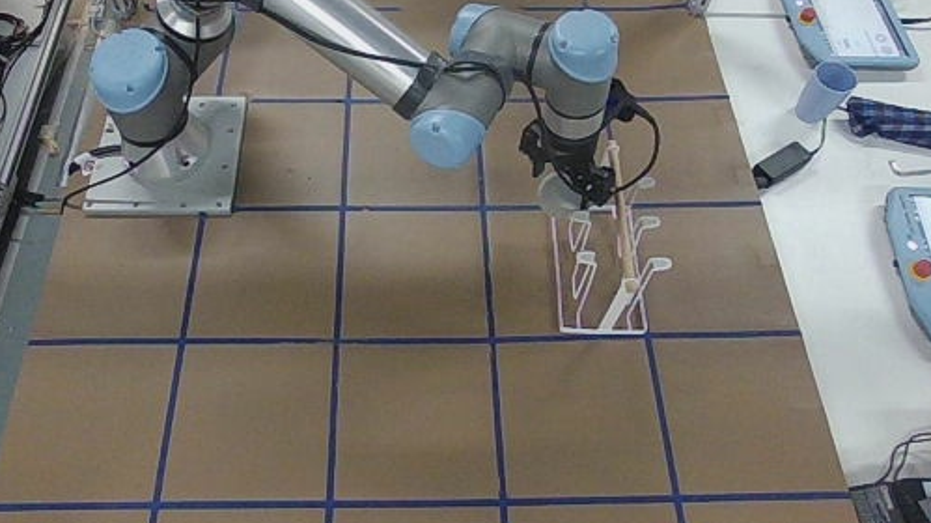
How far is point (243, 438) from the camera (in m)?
0.992
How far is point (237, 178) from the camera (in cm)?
120.2
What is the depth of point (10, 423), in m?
1.004
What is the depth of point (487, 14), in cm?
81.0
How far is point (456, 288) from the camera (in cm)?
110.5
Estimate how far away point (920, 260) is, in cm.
115.6
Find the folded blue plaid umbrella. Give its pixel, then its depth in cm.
(896, 122), 130.9 cm
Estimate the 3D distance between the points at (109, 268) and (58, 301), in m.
0.090
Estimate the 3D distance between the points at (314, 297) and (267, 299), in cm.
7.4
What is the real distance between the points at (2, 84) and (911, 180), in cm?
242.3
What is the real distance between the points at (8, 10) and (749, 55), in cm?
229.8
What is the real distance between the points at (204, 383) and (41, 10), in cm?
189.6
